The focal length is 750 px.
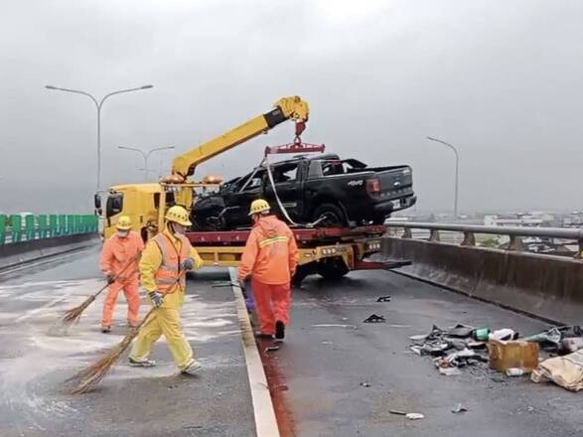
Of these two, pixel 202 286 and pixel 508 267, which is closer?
pixel 508 267

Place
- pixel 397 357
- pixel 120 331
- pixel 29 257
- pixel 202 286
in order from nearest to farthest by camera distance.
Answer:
1. pixel 397 357
2. pixel 120 331
3. pixel 202 286
4. pixel 29 257

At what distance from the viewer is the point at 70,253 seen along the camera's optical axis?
32.7m

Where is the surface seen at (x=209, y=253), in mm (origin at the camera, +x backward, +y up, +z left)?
(-16924, -802, 1875)

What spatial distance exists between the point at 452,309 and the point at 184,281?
555cm

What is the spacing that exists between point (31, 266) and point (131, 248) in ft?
48.8

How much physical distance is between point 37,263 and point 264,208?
60.2 ft

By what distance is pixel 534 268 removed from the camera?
35.7 ft

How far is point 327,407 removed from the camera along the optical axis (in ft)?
20.0

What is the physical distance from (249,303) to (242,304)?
468 millimetres

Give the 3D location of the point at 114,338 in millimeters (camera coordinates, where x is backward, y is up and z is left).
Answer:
(-9411, -1521, 2247)

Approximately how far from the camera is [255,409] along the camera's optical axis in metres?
5.93

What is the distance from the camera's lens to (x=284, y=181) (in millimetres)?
16382

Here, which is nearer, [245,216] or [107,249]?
[107,249]

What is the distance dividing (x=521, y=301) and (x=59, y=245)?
26.8 meters

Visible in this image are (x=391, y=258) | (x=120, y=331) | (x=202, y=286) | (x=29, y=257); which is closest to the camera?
(x=120, y=331)

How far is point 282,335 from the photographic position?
901 cm

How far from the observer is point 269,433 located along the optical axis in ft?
17.3

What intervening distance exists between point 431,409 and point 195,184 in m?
13.6

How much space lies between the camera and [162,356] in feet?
27.2

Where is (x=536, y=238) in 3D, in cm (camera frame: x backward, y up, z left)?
(-1155, -31, -374)

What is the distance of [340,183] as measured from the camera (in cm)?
1540

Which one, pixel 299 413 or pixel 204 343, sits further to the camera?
pixel 204 343
